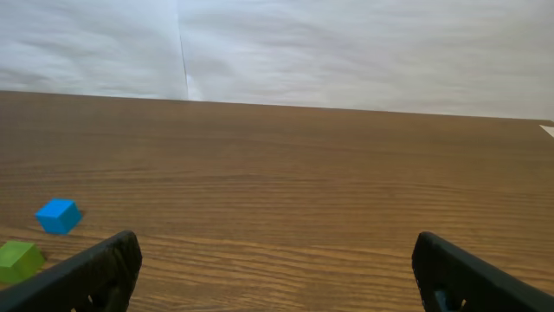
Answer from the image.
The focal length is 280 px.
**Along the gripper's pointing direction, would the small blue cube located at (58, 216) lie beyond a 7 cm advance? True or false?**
True

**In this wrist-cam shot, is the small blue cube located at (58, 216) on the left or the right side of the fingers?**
Left

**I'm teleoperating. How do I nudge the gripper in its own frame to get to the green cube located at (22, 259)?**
Left 23.2 cm; down 12.7 cm; forward 10.4 cm

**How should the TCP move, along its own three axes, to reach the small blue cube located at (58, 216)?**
Left 23.7 cm; down 12.4 cm; forward 16.0 cm

